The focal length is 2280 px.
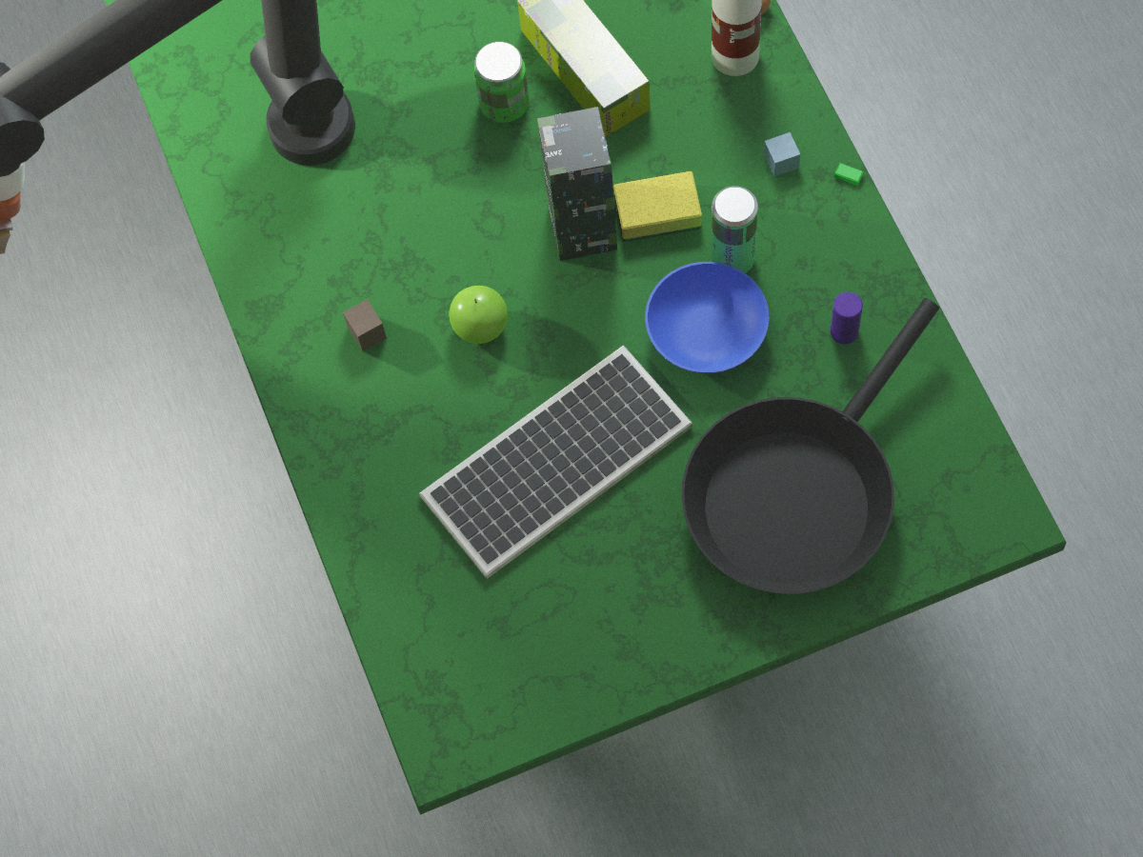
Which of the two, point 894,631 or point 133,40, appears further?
point 894,631

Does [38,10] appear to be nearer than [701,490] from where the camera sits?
No

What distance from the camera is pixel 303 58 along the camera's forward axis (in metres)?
2.656

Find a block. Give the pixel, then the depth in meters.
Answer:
(365, 325), 2.690 meters

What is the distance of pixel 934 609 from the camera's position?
3.188m

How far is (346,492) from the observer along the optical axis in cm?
265.1

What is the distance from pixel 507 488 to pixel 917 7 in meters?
1.357

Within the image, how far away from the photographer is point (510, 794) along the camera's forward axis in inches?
122.59

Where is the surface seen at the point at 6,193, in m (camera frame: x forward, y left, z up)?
(2.579, 0.640, 0.266)

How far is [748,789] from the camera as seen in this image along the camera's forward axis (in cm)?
309.9

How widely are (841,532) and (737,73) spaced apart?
0.623 metres

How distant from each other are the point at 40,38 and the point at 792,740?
1.646 m

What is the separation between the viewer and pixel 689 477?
259.4cm

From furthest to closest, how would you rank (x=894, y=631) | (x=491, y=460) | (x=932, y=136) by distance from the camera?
(x=932, y=136), (x=894, y=631), (x=491, y=460)

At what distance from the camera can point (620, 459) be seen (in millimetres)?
2631

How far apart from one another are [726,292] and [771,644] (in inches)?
17.25

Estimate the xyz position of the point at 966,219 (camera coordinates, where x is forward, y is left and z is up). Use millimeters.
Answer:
(3430, -595, 315)

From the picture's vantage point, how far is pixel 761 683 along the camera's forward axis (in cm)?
315.8
